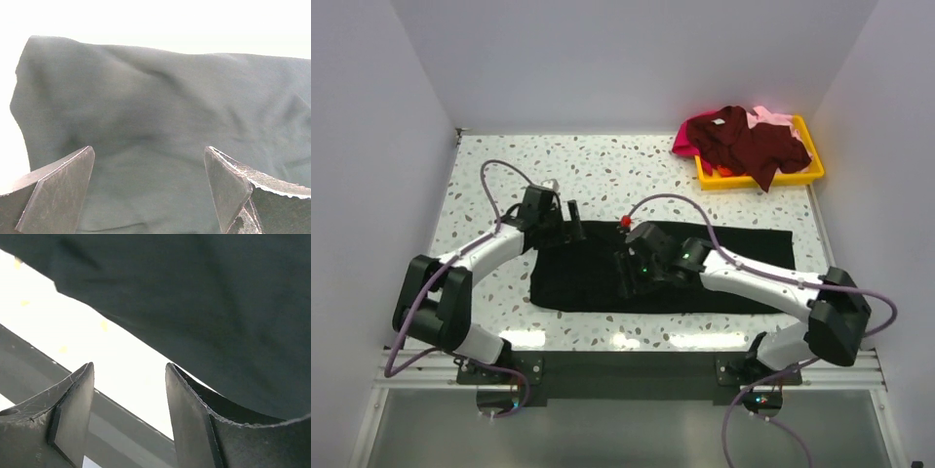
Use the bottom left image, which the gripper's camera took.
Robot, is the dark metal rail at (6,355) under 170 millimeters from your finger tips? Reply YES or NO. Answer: NO
